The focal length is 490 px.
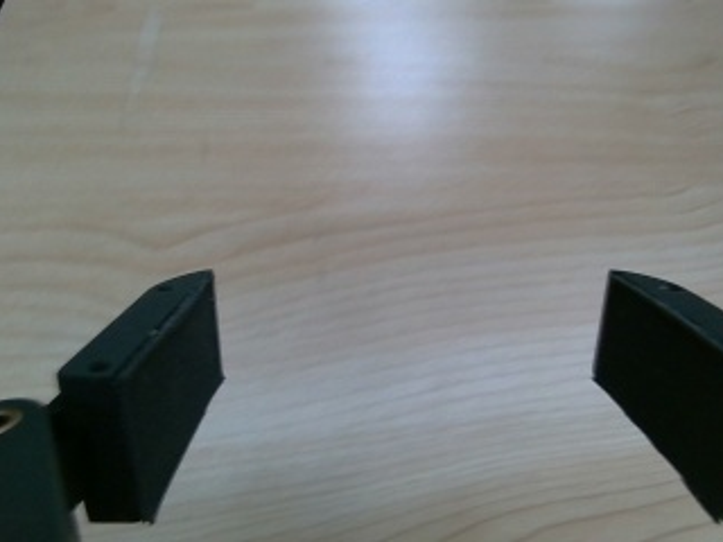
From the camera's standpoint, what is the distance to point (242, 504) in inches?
5.34

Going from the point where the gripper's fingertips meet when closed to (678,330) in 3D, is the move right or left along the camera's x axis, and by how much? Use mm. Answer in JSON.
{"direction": "right", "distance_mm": 37}

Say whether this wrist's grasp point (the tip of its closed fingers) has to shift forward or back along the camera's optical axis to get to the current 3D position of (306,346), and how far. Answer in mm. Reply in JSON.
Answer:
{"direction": "forward", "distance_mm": 48}

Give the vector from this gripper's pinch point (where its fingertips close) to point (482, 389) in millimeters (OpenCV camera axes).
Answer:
(28, 31, 44)

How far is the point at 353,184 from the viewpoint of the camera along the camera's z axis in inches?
7.88

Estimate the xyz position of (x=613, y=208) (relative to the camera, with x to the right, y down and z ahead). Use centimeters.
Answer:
(10.5, -2.6, 20.2)

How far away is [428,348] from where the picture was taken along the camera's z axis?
0.164m

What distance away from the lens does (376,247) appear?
18.4 centimetres

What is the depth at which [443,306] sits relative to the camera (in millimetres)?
173

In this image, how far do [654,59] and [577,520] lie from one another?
24.4 cm

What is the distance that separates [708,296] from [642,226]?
0.036 metres

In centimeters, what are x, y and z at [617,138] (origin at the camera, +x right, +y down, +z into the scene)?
(11.9, -6.2, 22.6)

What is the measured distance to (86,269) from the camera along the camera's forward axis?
17.1 centimetres

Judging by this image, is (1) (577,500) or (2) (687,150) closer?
(1) (577,500)

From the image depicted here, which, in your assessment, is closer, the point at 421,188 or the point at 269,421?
the point at 269,421

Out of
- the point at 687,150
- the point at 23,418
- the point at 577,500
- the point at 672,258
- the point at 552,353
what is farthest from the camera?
the point at 687,150

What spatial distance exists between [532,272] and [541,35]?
0.160 metres

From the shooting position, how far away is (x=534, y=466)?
0.477ft

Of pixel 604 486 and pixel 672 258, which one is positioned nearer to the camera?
pixel 604 486

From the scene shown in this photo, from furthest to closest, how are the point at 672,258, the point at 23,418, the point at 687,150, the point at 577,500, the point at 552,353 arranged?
1. the point at 687,150
2. the point at 672,258
3. the point at 552,353
4. the point at 577,500
5. the point at 23,418

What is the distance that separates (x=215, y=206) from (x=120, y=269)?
1.62 inches

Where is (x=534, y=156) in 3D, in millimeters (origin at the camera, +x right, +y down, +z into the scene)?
(76, -50, 216)

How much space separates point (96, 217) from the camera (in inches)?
7.21

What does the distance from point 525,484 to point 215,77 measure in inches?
8.34

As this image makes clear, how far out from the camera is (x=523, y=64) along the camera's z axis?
25.3 cm

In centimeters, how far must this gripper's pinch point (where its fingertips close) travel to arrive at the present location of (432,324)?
5.8

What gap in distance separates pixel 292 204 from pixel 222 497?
10.6 cm
